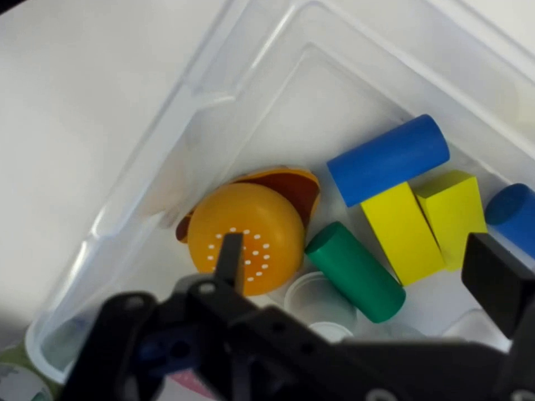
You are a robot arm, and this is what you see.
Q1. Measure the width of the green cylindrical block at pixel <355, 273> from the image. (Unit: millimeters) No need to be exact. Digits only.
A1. 28

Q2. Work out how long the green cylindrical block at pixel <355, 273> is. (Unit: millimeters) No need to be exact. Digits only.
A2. 65

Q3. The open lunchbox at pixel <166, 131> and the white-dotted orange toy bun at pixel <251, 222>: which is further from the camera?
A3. white-dotted orange toy bun

